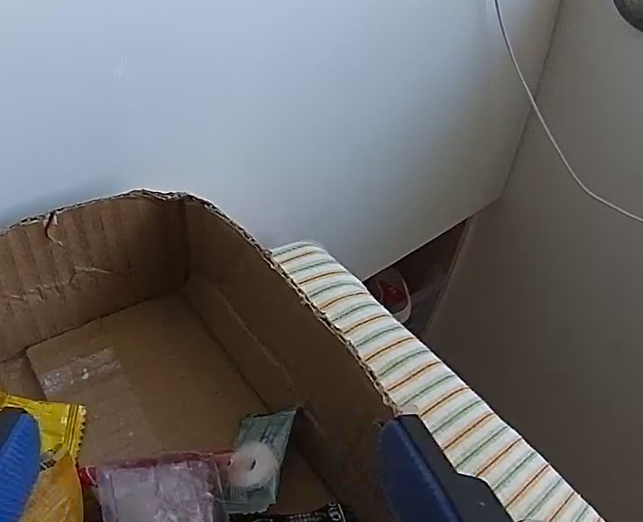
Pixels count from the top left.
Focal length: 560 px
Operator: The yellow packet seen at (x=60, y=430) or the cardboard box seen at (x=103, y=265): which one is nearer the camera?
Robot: the yellow packet
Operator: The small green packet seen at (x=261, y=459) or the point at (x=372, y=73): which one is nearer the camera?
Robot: the small green packet seen at (x=261, y=459)
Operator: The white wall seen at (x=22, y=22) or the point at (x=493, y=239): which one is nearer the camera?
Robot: the white wall seen at (x=22, y=22)
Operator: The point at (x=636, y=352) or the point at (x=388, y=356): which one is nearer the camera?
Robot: the point at (x=388, y=356)
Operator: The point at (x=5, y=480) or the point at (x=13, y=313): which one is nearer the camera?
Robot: the point at (x=5, y=480)
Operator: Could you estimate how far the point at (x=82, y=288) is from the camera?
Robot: 0.217 metres
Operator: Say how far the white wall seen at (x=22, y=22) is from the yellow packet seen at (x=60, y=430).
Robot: 0.149 metres
